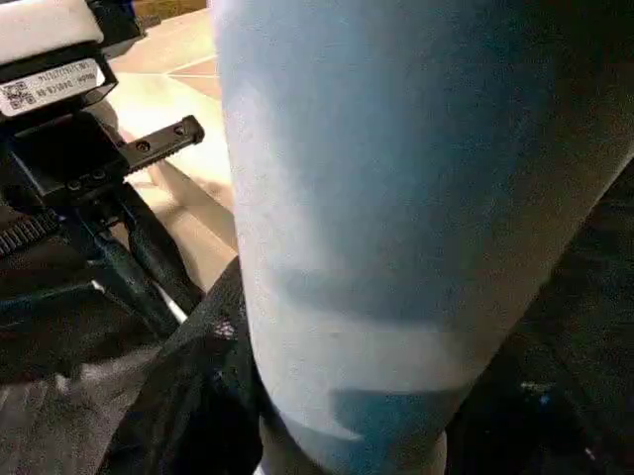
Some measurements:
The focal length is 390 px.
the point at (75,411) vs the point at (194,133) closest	the point at (75,411)
